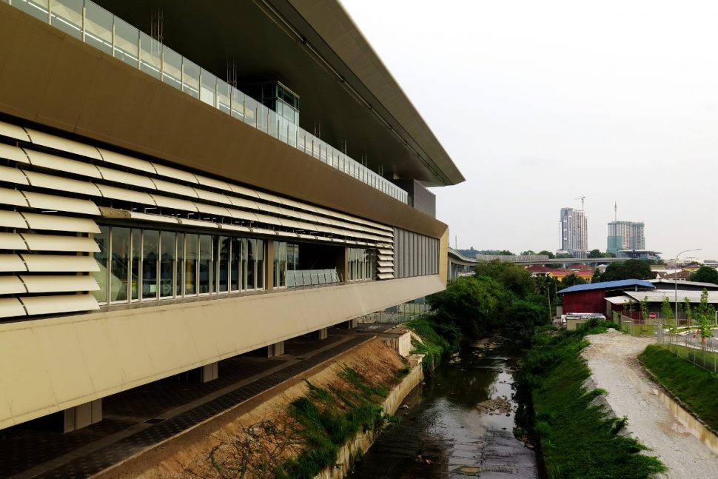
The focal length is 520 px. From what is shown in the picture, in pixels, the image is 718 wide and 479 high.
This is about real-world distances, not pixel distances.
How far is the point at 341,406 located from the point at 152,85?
14.1m

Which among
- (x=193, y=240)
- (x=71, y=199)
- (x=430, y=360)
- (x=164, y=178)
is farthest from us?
(x=430, y=360)

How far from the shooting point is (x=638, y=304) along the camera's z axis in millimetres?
48031

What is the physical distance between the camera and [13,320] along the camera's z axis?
32.3 feet

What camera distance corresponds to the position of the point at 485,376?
3641 cm

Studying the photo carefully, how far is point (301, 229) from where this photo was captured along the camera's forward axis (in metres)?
22.5

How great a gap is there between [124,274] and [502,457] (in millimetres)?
15996

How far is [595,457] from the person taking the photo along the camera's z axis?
16.7 m

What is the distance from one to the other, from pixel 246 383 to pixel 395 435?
8050 mm

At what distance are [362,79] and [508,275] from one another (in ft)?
196

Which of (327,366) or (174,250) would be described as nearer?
(174,250)

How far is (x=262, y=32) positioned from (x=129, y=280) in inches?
372

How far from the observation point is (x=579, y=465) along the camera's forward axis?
16891 millimetres

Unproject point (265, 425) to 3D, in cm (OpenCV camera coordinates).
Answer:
(-285, 565, 1588)

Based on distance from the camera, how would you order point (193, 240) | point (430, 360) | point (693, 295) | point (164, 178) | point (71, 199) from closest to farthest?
point (71, 199), point (164, 178), point (193, 240), point (430, 360), point (693, 295)

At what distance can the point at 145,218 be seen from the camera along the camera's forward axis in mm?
12852

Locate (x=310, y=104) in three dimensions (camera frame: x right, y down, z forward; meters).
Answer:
(-2.36, -6.59, 25.44)

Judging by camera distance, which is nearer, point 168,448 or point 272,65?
point 168,448

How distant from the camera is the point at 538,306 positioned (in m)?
61.9

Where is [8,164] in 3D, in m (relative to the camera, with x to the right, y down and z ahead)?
(-6.55, -1.40, 9.77)

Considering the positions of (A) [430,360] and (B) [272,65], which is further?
(A) [430,360]

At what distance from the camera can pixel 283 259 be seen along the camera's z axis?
2255 cm

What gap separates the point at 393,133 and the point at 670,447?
21.6 m
